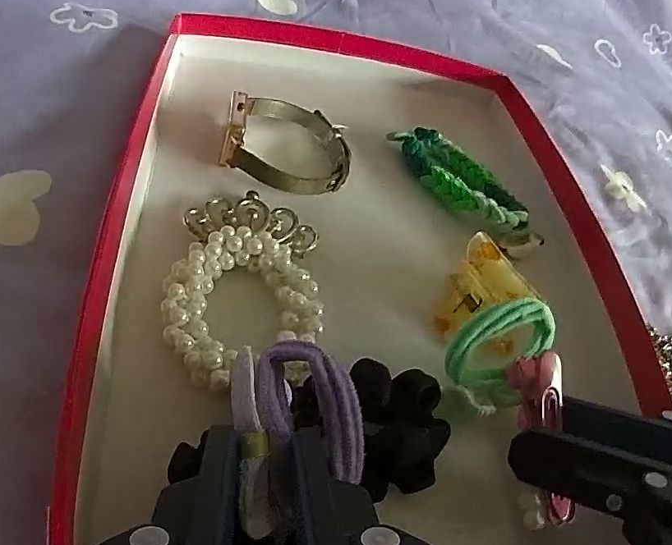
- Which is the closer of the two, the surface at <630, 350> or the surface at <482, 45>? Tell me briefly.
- The surface at <630, 350>, I think.
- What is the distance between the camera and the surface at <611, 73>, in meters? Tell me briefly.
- The depth is 0.442 m.
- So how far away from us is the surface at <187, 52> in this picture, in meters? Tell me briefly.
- The surface at <187, 52> sits about 0.258 m away.
